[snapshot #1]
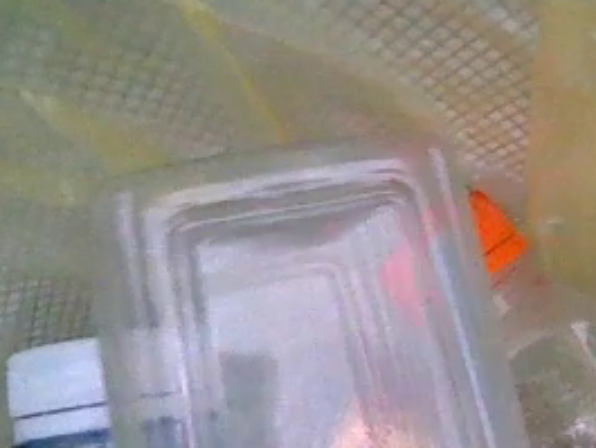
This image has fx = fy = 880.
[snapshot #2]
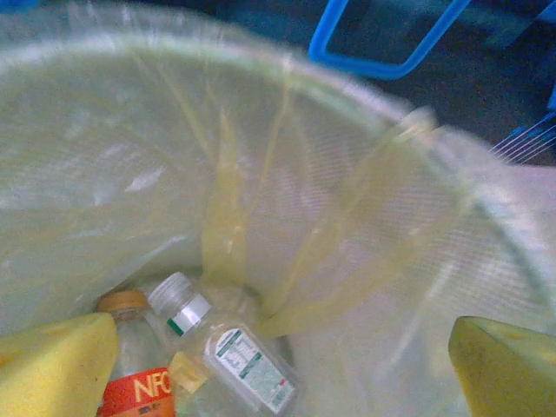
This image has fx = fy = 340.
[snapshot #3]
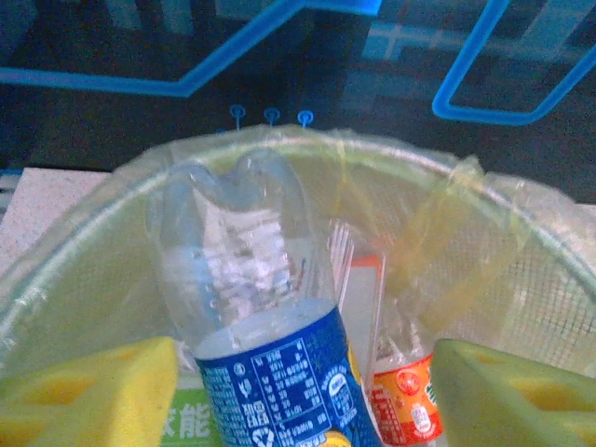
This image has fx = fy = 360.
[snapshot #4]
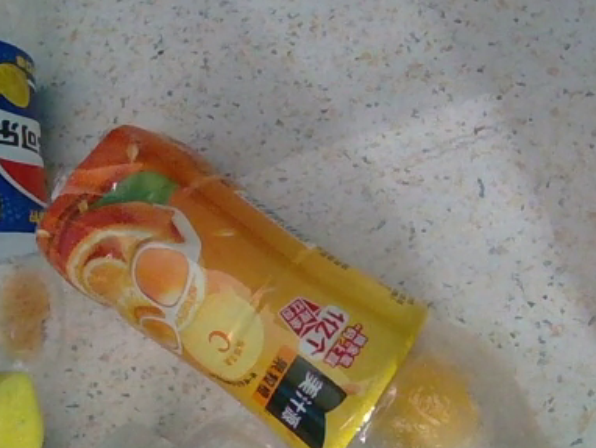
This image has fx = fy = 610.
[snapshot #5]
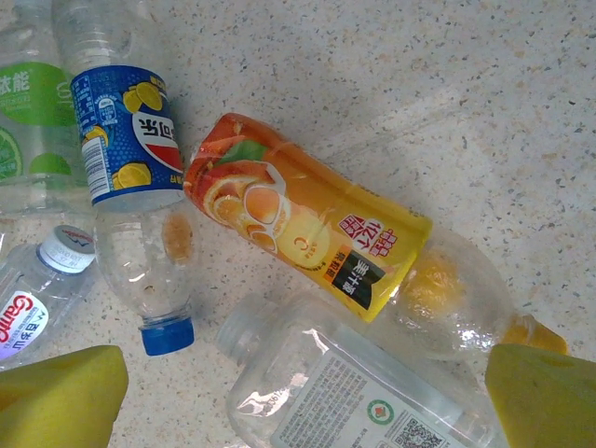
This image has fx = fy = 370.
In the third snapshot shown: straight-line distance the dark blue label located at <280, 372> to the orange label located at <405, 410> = 0.134 m
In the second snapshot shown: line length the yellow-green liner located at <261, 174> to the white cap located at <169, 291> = 0.163 m
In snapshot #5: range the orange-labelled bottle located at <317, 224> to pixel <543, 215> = 0.131 m
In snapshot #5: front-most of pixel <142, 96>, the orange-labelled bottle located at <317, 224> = the orange-labelled bottle located at <317, 224>
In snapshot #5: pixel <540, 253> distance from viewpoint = 0.202 m
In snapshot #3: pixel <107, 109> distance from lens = 0.384 m
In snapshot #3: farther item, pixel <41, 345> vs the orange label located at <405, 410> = the orange label located at <405, 410>
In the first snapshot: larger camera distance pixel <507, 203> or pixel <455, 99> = pixel <507, 203>
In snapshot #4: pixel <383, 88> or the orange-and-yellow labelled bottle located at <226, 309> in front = the orange-and-yellow labelled bottle located at <226, 309>
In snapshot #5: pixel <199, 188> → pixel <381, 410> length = 0.143 m
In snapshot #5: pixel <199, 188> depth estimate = 0.193 m
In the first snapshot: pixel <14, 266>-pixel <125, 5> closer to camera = pixel <125, 5>
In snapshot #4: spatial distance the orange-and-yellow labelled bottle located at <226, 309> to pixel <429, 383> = 0.064 m
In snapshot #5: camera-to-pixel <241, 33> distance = 0.251 m
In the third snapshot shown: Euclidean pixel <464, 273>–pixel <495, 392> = 0.163 m
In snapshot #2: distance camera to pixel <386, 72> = 0.381 m
